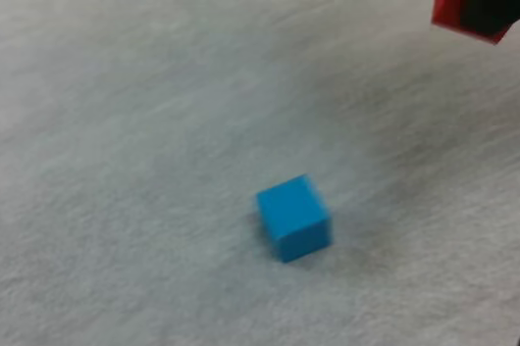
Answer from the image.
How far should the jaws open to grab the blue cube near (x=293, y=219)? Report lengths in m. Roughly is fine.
0.04 meters.
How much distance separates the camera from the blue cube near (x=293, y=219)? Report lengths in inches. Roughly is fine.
14 inches.
